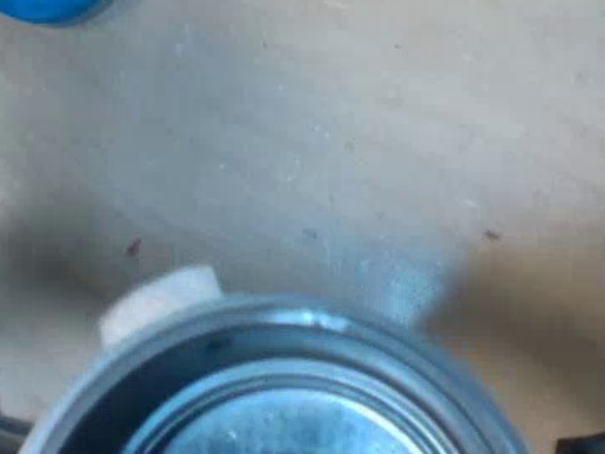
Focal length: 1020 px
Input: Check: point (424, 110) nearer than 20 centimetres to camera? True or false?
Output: False.
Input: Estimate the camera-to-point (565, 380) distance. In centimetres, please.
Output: 25.4 centimetres.
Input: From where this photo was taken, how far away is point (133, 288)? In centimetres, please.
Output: 28.3 centimetres.
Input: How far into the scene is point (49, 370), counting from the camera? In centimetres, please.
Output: 28.8 centimetres.
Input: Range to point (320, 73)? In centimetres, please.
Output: 27.3 centimetres.
